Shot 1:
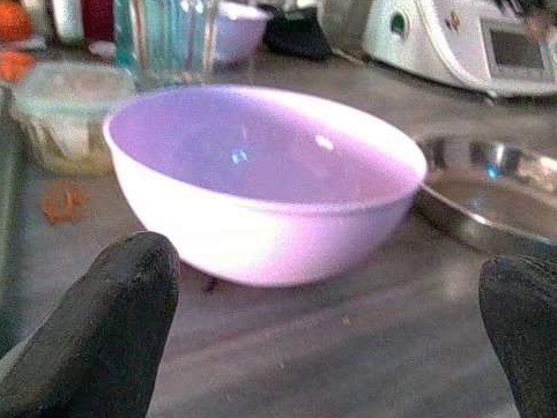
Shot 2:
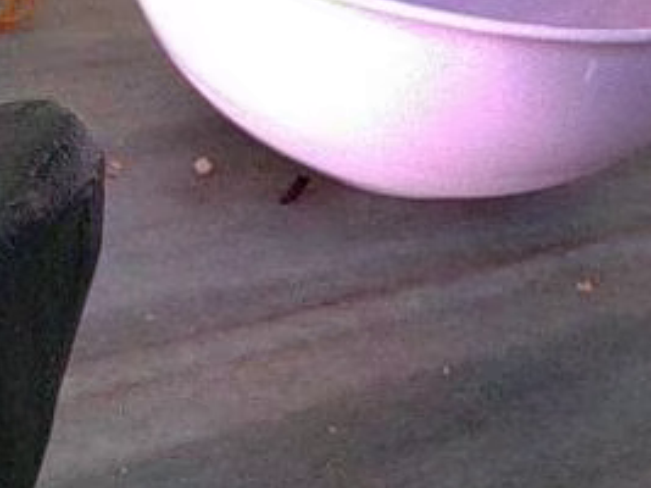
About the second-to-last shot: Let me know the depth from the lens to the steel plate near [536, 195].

The distance between the lens and the steel plate near [536, 195] is 333 millimeters.

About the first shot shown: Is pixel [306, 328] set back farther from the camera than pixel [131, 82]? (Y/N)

N.

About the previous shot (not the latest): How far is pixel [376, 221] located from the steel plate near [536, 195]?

Measured in 3D, the distance from pixel [376, 221] to the steel plate near [536, 195] is 222 millimeters.

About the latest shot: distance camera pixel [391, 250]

From the look of it, pixel [391, 250] is 200 millimeters from the camera.

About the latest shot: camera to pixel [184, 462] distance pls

Pixel [184, 462] lies at roughly 158 millimeters from the camera.

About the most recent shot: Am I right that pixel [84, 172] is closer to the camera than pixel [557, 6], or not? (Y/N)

Y.

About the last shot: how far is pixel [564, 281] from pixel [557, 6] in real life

Between pixel [557, 6] and pixel [564, 281], the distance is 81 millimeters.

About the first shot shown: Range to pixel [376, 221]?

The depth of pixel [376, 221] is 170 millimeters.

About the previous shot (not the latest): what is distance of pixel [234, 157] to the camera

From the look of it, pixel [234, 157] is 269 millimeters from the camera.

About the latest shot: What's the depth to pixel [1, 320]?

In camera coordinates, pixel [1, 320] has a depth of 74 millimeters.

